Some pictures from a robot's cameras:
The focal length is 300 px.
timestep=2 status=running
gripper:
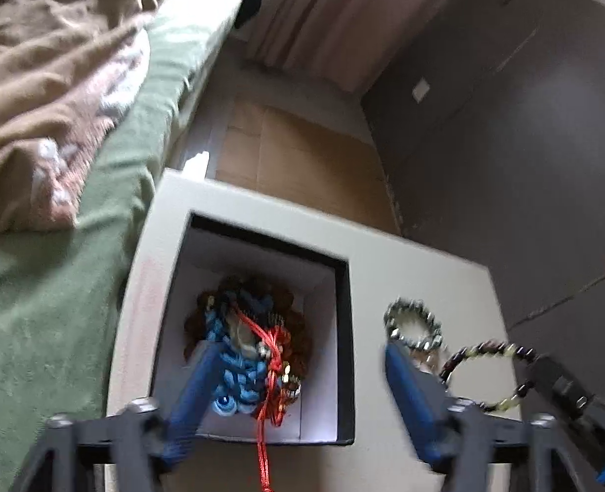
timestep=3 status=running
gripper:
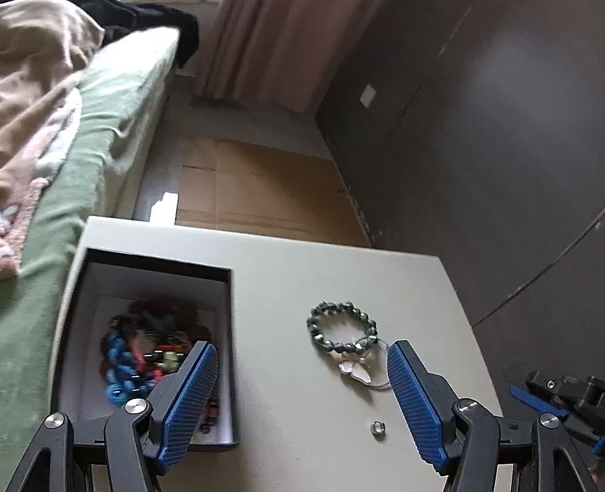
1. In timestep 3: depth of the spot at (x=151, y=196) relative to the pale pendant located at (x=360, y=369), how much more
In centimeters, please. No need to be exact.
62 cm
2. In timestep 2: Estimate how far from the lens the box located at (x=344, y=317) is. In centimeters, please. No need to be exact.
17 cm
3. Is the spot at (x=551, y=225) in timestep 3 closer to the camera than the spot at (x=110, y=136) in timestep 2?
Nope
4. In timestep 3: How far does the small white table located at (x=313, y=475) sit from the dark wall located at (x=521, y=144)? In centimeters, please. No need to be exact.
78 cm
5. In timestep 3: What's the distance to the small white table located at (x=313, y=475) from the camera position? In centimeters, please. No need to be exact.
17 cm
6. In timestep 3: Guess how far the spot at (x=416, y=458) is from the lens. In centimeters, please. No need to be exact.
21 cm
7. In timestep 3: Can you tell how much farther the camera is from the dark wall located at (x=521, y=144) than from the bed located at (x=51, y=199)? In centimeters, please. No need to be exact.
34 cm
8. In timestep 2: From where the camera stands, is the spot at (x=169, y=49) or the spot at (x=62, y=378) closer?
The spot at (x=62, y=378)
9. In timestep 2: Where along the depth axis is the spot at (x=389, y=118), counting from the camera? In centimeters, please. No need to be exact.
129 cm
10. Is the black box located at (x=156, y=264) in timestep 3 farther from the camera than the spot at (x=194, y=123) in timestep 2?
Nope
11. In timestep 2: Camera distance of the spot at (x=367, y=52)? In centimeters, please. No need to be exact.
126 cm
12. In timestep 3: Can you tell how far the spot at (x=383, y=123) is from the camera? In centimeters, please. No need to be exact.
109 cm
